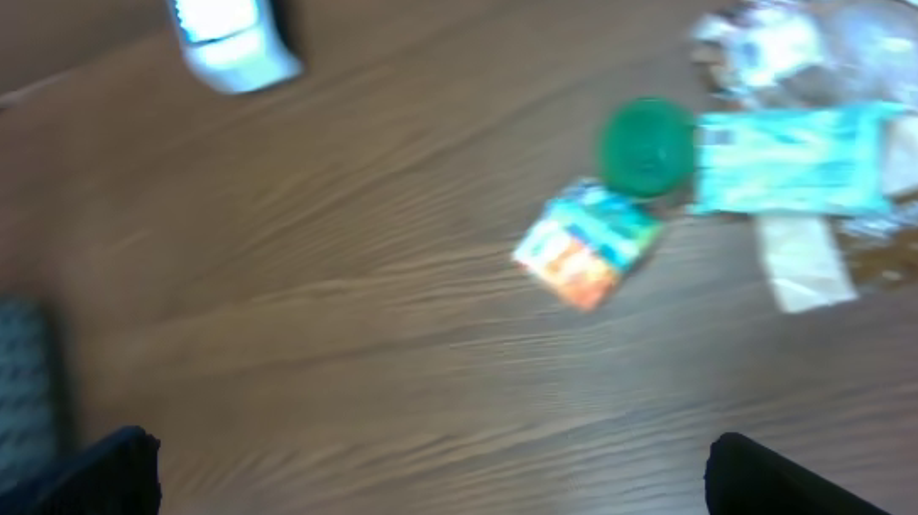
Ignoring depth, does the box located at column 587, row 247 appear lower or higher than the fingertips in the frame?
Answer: Higher.
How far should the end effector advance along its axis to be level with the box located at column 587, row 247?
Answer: ~32.4 cm.
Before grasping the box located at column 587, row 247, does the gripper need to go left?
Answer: No.
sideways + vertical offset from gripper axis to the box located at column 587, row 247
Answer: 10.9 cm right and 10.0 cm down.
